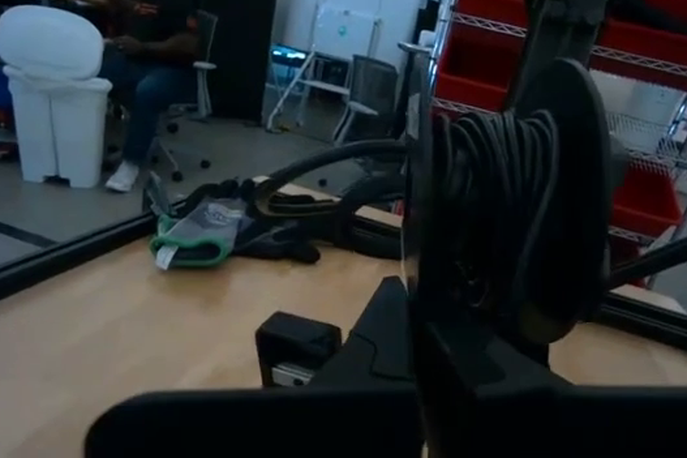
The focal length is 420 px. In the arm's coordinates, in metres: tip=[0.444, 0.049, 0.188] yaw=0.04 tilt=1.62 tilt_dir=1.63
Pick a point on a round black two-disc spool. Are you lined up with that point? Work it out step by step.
Round black two-disc spool: pixel (578, 240)
Going straight down, the gripper lands at: (415, 300)
Gap right in the picture ≈ 0.029 m
Gap up in the picture ≈ -0.009 m, ignoring height (the point only appears above the landing spot because of the viewpoint)
Picture right, in the arm's axes = (cos(yaw), sin(yaw)) = (cos(0.04), sin(0.04)) = (0.999, 0.040)
Picture up, in the arm's axes = (-sin(yaw), cos(yaw)) = (-0.040, 0.999)
Move = gap right × picture right + gap up × picture up = 0.029 × (0.999, 0.040) + (-0.009) × (-0.040, 0.999) = (0.029, -0.008) m
Goal = tip + move = (0.444, 0.049) + (0.029, -0.008) = (0.473, 0.041) m
Distance to move = √(0.029² + (-0.008)²) = 0.030 m
Lined up (within 0.02 m)? 0.030 ≥ 0.02, so no
